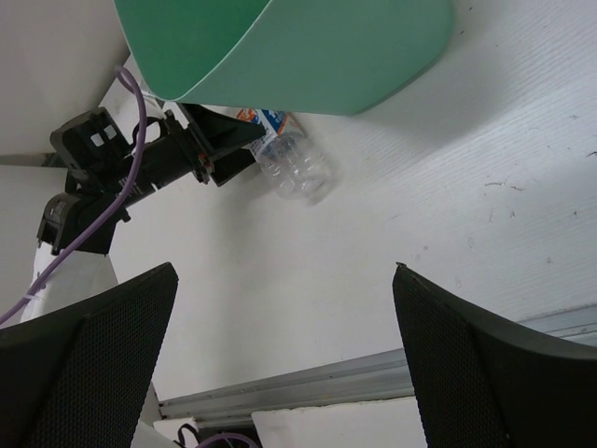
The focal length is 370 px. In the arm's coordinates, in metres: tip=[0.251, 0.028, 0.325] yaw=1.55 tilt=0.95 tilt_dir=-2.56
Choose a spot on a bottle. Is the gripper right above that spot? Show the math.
Bottle: at (294, 161)
Going straight down, the gripper lands at: (473, 210)
Offset right in the image ≈ -0.246 m
Offset up in the image ≈ 0.056 m
Image right, in the arm's axes = (cos(yaw), sin(yaw)) = (cos(1.55), sin(1.55)) = (0.021, 1.000)
Image up, in the arm's axes = (-sin(yaw), cos(yaw)) = (-1.000, 0.021)
Move = offset right × image right + offset up × image up = -0.246 × (0.021, 1.000) + 0.056 × (-1.000, 0.021) = (-0.061, -0.245) m
Goal = tip + move = (0.251, 0.028) + (-0.061, -0.245) = (0.190, -0.217) m
Length of the move = √((-0.061)² + (-0.245)²) = 0.252 m
Lined up (within 0.02 m)? 0.252 ≥ 0.02, so no
